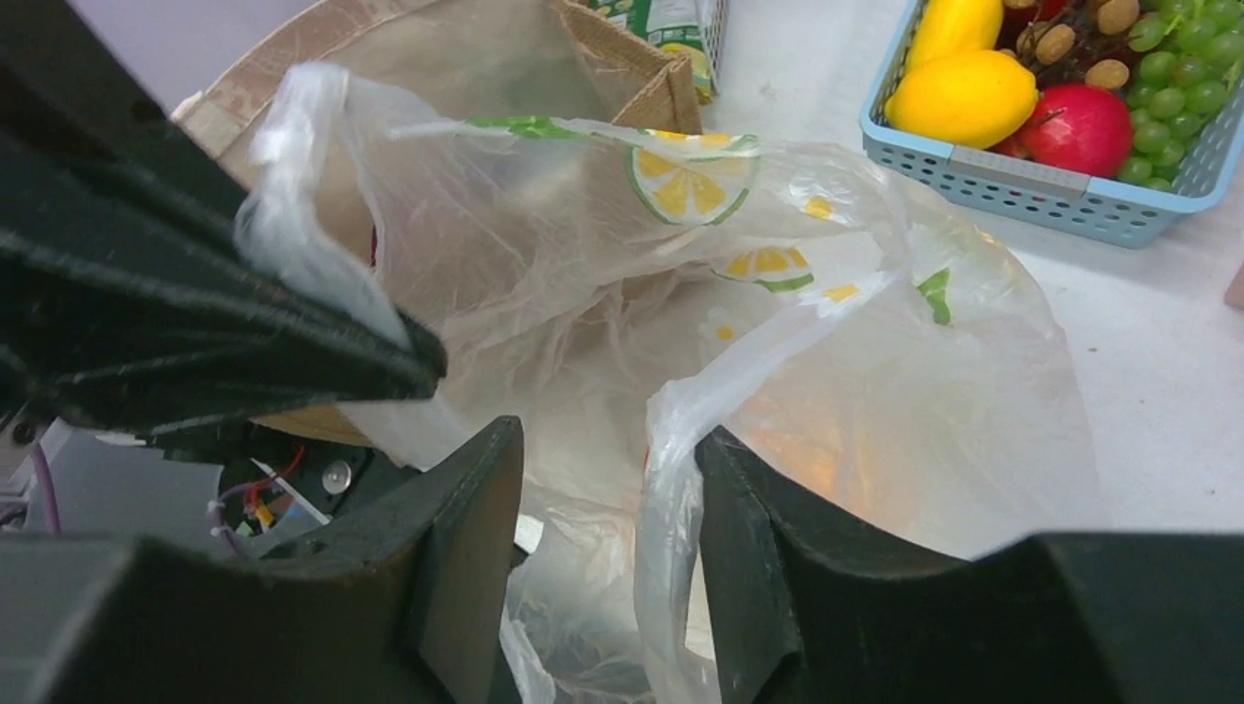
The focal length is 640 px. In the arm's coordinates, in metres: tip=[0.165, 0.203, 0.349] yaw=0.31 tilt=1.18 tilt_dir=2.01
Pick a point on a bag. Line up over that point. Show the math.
Bag: at (668, 484)
Spot straight below the gripper: (752, 504)
Error right in the picture ≈ 0.016 m (measured in the arm's xy plane; from this camera angle, the point appears left of the landing spot)
Error up in the picture ≈ -0.013 m (measured in the arm's xy plane; from this camera angle, the point appears above the landing spot)
Picture right, in the arm's axes = (cos(yaw), sin(yaw)) = (cos(0.31), sin(0.31)) = (0.952, 0.305)
Picture up, in the arm's axes = (-sin(yaw), cos(yaw)) = (-0.305, 0.952)
Move = error right × picture right + error up × picture up = 0.016 × (0.952, 0.305) + (-0.013) × (-0.305, 0.952) = (0.019, -0.007) m
Target = tip + move = (0.165, 0.203) + (0.019, -0.007) = (0.184, 0.196) m
Distance to move = √(0.019² + (-0.007)²) = 0.02025 m
Lined up to begin with (within 0.02 m)? 0.02025 ≥ 0.02, so no
